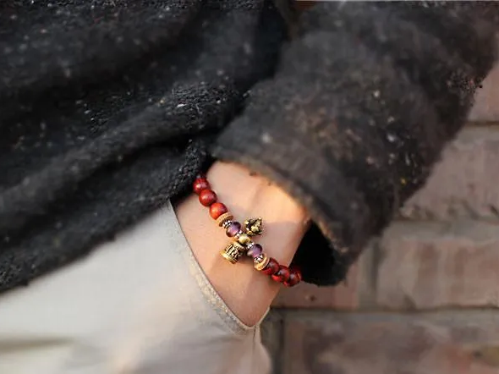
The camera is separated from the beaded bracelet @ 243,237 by 36 centimetres.
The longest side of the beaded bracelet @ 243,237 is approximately 7 centimetres.
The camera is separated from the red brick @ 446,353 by 55 centimetres.
